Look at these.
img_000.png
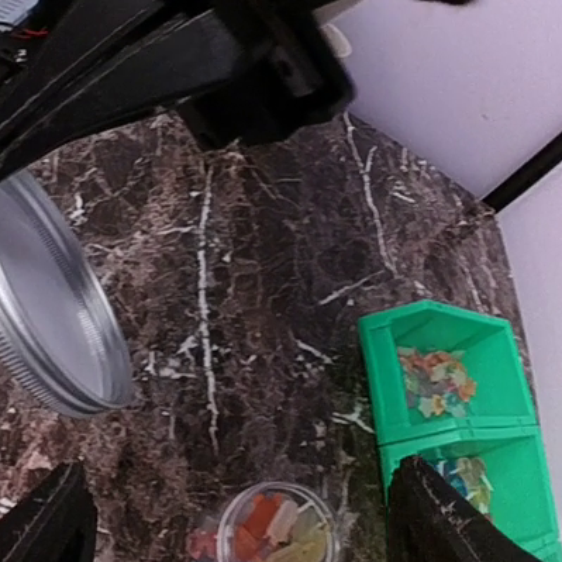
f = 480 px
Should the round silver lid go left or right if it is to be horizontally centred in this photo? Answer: right
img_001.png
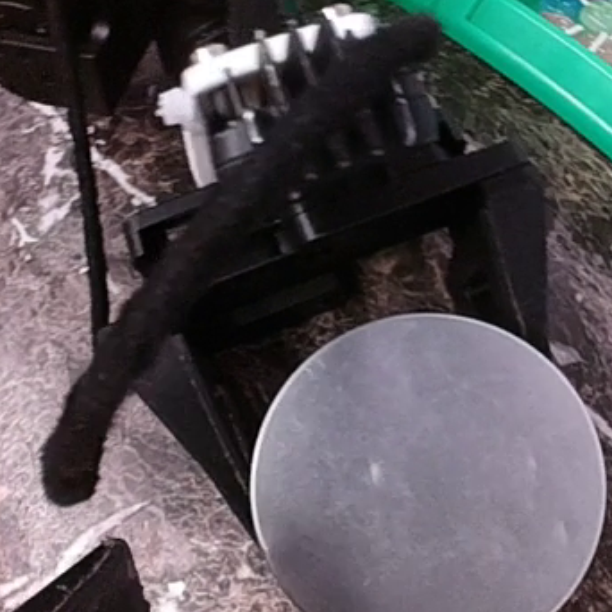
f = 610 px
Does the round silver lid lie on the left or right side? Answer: right
